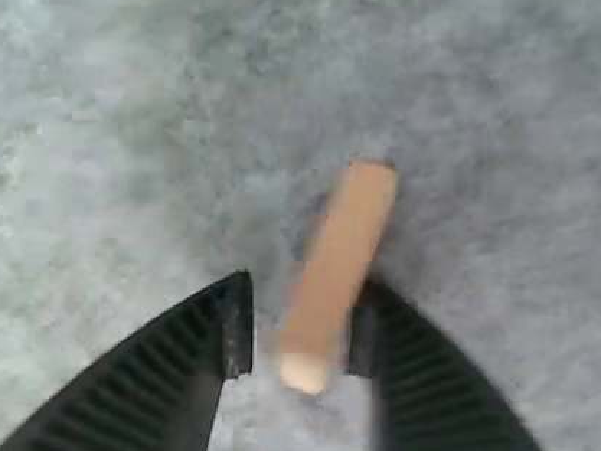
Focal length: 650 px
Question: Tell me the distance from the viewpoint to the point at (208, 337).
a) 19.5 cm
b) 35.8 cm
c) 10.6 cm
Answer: c

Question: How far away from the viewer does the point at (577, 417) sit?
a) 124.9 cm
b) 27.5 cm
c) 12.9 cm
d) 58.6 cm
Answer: c

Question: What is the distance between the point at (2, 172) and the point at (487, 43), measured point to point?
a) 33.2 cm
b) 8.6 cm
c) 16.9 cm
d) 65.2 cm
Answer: b

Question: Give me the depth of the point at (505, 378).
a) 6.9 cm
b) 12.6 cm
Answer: b

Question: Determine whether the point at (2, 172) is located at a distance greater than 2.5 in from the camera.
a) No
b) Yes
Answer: b

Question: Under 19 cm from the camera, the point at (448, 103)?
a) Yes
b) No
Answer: a

